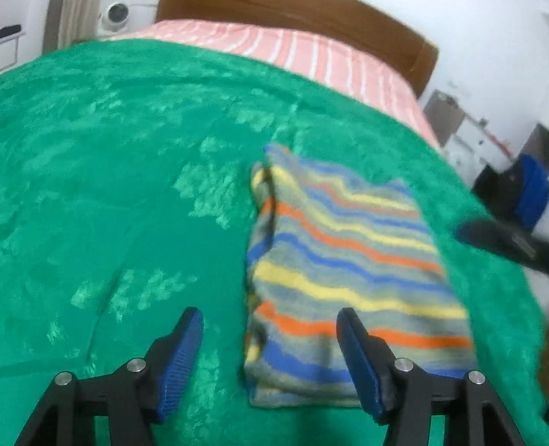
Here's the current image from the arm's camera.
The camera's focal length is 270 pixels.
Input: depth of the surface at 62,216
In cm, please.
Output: 15.6 centimetres from the camera.
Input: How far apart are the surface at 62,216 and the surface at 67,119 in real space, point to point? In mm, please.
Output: approx 189 millimetres
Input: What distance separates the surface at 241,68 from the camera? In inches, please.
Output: Roughly 26.4 inches from the viewpoint.
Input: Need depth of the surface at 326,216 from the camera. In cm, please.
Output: 25.3 centimetres or so.
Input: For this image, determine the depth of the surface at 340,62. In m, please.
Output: Roughly 1.157 metres.
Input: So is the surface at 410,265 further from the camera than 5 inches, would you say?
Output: Yep
